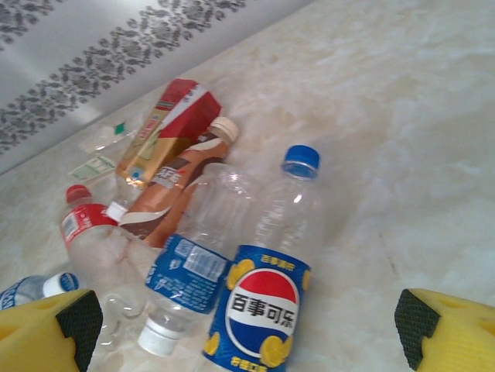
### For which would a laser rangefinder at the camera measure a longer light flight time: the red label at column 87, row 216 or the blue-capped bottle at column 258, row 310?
The red label.

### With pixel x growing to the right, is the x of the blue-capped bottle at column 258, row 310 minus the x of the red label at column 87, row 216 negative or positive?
Positive.

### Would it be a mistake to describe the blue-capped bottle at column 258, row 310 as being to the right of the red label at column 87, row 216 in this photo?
No.

